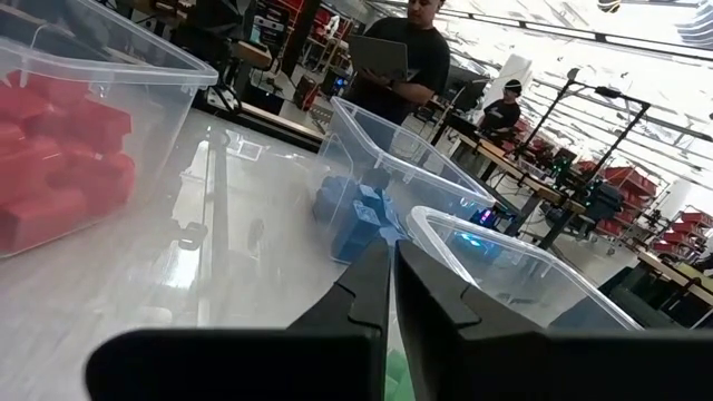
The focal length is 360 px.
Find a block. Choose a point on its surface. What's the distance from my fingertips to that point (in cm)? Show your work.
Where the fingertips would meet: pixel (386, 264), depth ~ 10.9 cm
Block: pixel (42, 216), depth ~ 26.0 cm
Ahead = object depth - fingertip depth = 26.0 - 10.9 = 15.1 cm
Right of the fingertips ~ -23.5 cm
Down from the fingertips ~ -0.8 cm
Total distance = sqrt(ahead**2 + right**2 + down**2) = sqrt(15.1**2 + (-23.5)**2 + (-0.8)**2) = 27.9 cm
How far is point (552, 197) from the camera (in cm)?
310.5
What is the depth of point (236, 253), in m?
0.362
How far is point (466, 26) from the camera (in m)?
4.808
